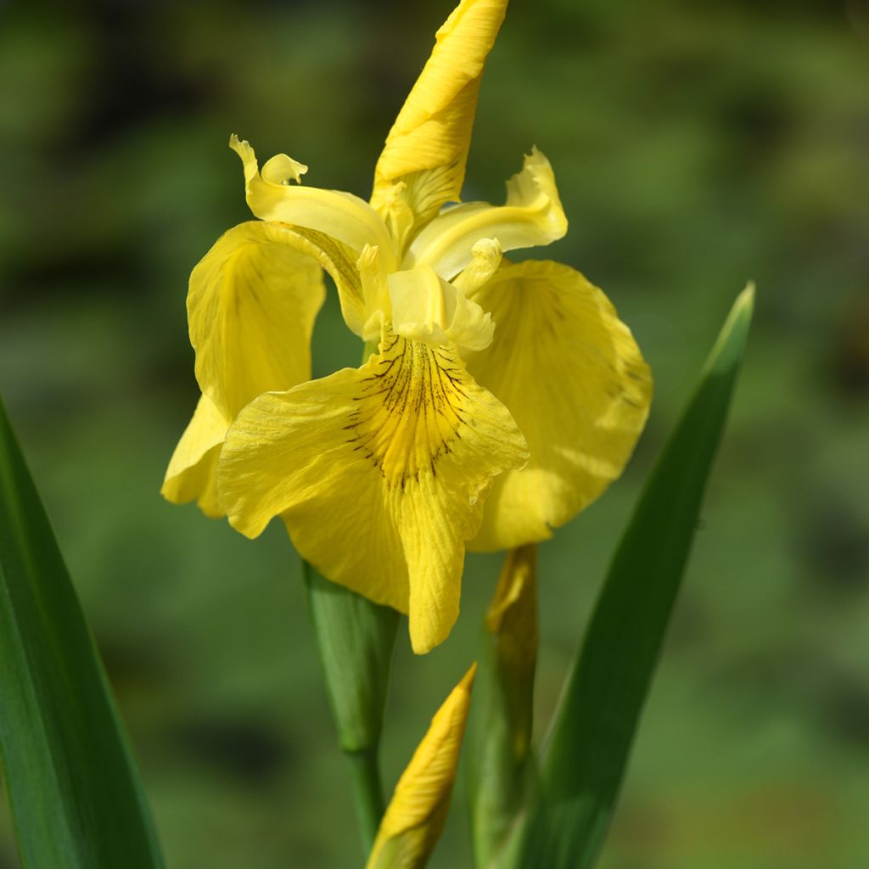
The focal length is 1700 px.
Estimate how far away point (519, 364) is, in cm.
31.3
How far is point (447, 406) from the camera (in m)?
0.285
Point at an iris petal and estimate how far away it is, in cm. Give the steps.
Location: (376, 476)
Edges: (225, 445), (483, 497)
Span in pixels = √((483 − 225)² + (497 − 445)²) = 263 px
True span ≈ 4.4 cm
Depth = focal length × true span / span in pixels = 1700 × 4.4 / 263 = 28.4 cm
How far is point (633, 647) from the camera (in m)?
0.310
